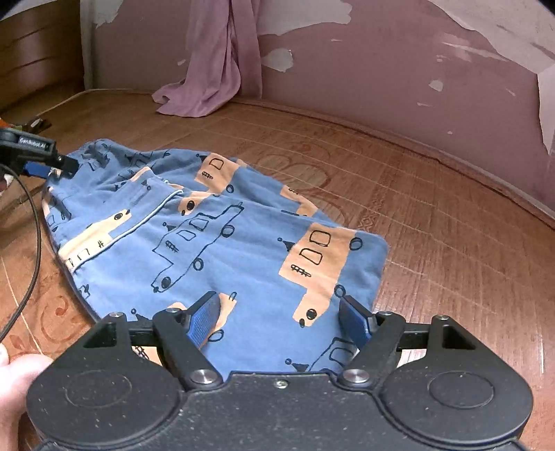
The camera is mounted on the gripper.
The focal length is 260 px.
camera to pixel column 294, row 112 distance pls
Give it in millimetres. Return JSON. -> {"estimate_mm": 481}
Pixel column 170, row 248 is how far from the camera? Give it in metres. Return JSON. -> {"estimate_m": 0.192}
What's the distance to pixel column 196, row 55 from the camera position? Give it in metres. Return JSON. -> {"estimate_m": 0.491}
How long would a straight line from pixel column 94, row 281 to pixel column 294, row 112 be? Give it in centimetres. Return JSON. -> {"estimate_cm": 46.2}
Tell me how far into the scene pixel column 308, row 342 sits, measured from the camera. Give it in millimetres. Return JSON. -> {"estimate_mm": 135}
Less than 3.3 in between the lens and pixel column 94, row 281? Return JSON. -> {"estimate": false}
